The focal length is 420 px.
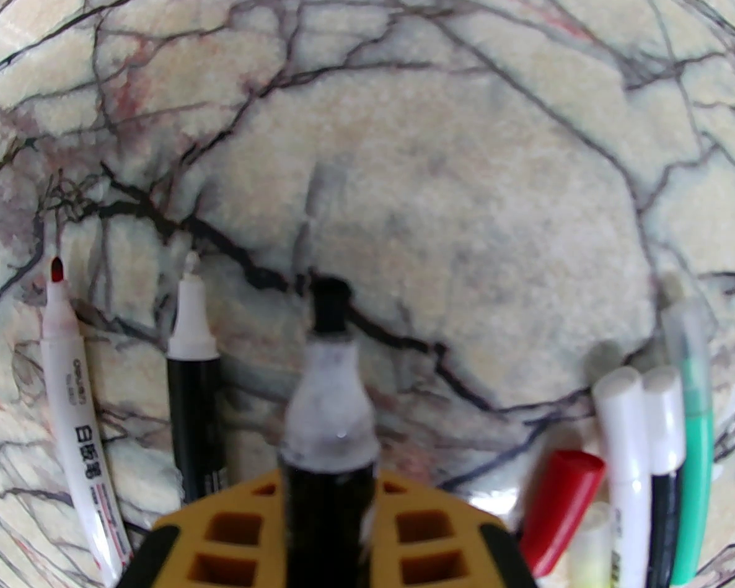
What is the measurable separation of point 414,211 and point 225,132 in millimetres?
57

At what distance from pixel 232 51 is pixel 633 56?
5.30 inches

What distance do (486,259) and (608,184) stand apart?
4.6cm

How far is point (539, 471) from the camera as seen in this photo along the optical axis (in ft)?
0.340

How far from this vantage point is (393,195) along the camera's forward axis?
103 millimetres

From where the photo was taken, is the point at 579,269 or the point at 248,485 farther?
the point at 579,269

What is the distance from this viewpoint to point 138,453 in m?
0.109

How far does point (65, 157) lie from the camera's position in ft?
0.352

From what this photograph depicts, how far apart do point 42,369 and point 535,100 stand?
0.183m

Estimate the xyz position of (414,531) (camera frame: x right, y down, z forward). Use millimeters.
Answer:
(10, 45, 68)

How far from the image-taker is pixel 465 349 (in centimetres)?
10.4

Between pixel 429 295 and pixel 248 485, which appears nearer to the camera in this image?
pixel 248 485

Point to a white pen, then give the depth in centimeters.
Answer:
(69, 400), 9.6 centimeters

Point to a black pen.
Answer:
(329,400)

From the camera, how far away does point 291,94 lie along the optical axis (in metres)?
0.104

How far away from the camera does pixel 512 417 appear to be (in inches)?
4.07

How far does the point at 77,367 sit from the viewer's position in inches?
3.94

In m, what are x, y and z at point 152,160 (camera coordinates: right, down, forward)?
(-0.063, -0.039, 0.106)

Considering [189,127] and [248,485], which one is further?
[189,127]
